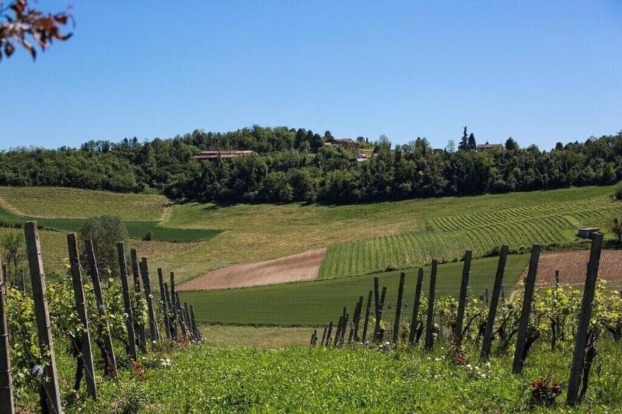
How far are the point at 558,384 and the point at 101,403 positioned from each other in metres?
6.58

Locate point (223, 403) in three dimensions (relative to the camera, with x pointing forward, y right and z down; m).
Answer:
(8.11, -1.23, 2.76)

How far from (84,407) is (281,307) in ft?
105

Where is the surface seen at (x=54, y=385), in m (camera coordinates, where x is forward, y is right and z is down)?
(7.71, -3.42, 2.38)

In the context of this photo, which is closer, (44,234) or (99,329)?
(99,329)

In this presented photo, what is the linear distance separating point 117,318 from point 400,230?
7010 centimetres

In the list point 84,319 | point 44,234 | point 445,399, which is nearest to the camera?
point 445,399

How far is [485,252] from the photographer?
56188 mm

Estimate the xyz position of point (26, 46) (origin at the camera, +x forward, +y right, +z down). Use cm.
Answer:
(243, -119, -67)

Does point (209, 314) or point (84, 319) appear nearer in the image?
point (84, 319)

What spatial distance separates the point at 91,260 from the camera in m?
10.4

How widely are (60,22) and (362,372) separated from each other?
876 cm

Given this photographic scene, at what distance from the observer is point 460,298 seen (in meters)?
12.6

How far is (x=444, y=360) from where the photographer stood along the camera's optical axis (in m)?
10.8

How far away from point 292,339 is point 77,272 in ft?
73.1

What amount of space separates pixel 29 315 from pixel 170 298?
12.0m

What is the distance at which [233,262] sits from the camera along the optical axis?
70562 millimetres

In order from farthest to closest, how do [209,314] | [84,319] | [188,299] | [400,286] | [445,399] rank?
[188,299], [209,314], [400,286], [84,319], [445,399]

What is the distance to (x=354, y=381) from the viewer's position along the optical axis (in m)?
9.03

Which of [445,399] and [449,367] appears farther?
[449,367]

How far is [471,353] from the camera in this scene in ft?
39.1

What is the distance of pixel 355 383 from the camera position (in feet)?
29.3

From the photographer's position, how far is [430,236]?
68.9 meters
